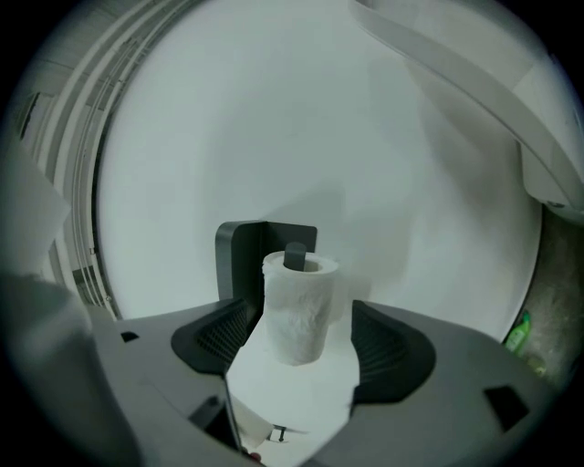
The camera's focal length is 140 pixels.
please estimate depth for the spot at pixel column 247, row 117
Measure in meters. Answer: I'd estimate 0.199 m.
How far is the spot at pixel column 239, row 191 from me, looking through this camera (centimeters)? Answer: That's 21.9 cm.
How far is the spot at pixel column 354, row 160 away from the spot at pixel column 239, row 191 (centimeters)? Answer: They're about 19.1 cm apart.
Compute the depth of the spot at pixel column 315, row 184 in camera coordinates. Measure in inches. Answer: It's 7.8 in away.
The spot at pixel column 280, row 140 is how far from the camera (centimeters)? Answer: Looks like 19.7 cm.
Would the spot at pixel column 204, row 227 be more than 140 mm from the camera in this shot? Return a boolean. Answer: True
